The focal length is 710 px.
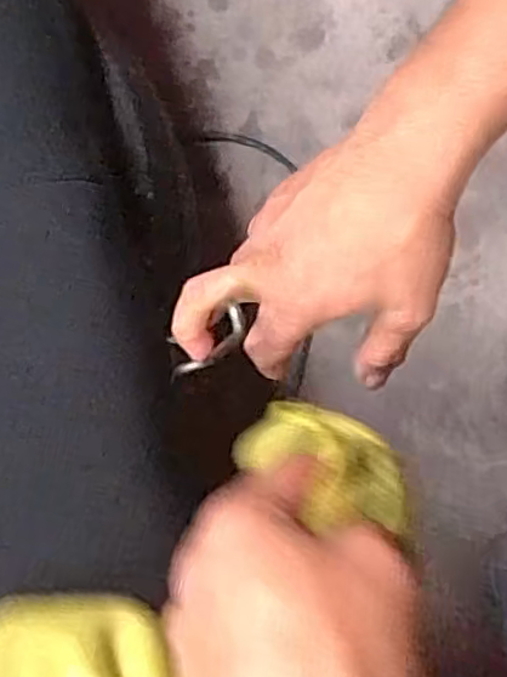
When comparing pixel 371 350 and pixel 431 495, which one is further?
pixel 431 495

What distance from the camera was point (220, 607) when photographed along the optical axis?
0.252 m

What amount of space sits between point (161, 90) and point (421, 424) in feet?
1.222

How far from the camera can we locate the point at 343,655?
0.231 metres

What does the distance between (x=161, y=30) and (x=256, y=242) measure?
15.19 inches

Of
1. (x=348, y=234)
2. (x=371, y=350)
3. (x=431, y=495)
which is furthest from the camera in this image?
(x=431, y=495)

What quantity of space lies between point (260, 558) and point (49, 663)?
0.425 feet

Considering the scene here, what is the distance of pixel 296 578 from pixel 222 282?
0.153m

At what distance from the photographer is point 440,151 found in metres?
0.293

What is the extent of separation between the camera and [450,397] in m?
0.620

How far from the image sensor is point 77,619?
12.79 inches

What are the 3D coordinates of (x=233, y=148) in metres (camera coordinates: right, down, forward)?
(-0.018, -0.176, 0.638)

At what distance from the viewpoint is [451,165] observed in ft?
0.968

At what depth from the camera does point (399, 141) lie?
30.0 cm

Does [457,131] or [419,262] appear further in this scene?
[419,262]

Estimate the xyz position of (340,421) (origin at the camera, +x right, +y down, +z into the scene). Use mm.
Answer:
(38, 35, 333)

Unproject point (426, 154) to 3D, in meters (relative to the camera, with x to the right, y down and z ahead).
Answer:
(0.073, -0.078, 0.296)

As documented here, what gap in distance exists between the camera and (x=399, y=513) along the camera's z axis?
1.021 feet

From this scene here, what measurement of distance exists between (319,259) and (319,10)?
0.416m

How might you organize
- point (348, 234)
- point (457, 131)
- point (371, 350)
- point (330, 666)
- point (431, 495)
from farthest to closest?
point (431, 495), point (371, 350), point (348, 234), point (457, 131), point (330, 666)

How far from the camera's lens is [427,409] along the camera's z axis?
621 mm

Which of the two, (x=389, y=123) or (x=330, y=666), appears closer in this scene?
(x=330, y=666)
